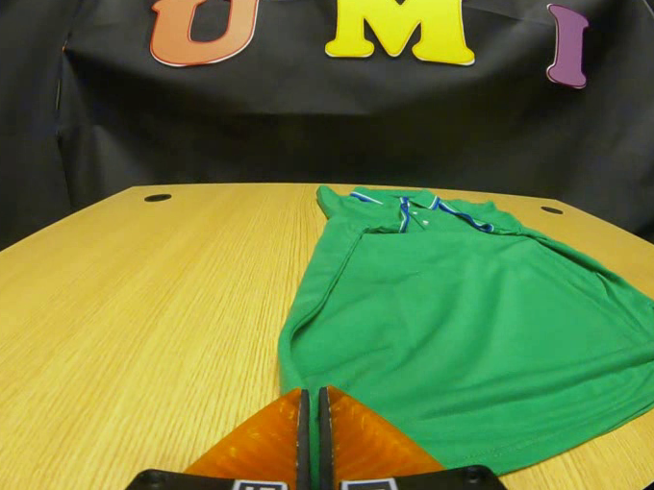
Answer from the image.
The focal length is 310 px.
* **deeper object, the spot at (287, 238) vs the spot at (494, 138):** the spot at (494, 138)
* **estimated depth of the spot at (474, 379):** 15 cm
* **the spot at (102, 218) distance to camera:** 41 cm
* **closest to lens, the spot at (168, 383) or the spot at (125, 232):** the spot at (168, 383)
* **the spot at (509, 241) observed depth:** 34 cm
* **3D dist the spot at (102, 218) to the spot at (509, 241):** 61 cm
